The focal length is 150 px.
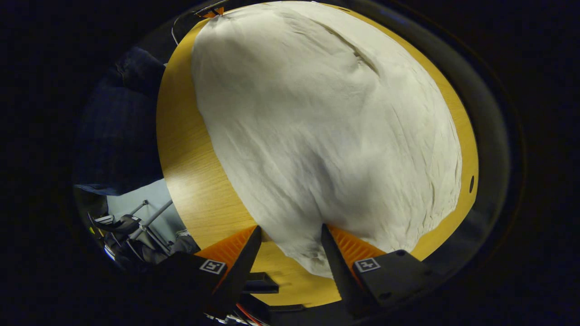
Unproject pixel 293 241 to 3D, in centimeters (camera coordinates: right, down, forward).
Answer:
(0.3, 7.8, 11.9)

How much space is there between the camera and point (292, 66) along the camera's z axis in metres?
0.11

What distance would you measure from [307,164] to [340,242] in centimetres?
7.6

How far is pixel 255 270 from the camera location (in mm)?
126

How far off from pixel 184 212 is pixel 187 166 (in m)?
0.06

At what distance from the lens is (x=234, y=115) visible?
11.3 centimetres

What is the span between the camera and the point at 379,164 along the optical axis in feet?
0.38

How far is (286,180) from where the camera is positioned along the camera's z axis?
0.376ft

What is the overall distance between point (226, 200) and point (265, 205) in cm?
3.8

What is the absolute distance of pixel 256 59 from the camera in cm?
10.9

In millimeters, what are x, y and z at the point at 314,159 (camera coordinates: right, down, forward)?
(19, -7, 114)

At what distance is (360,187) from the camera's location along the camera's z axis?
0.379 ft

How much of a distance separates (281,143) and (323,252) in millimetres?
123

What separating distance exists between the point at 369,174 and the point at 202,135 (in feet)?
0.52

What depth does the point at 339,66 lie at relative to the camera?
11.0cm

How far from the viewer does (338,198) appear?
0.381 feet

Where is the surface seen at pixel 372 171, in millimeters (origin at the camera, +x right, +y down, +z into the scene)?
(73, 5, 115)

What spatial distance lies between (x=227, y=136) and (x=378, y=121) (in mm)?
138
